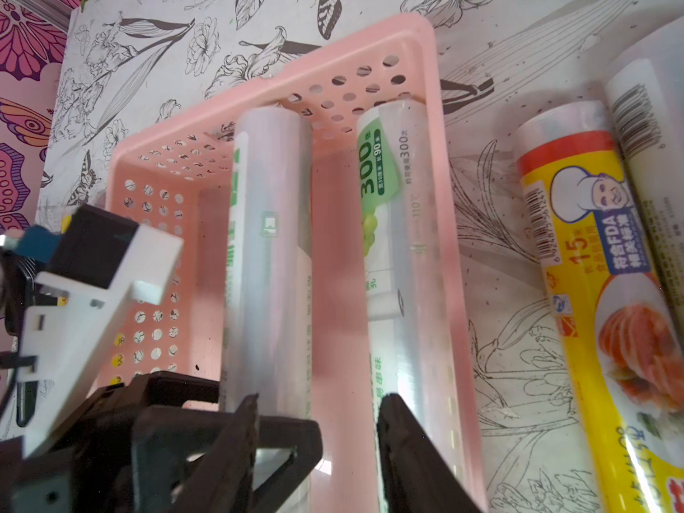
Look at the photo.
To slide the pink perforated basket at (170, 179) away from the centre of the photo, which side of it should you push on, right or left?

Right

If a printed copy of the photo were rotated by 180 degrees once, where would the yellow-labelled plastic-wrap roll at (658, 471) be, right or left?

Left

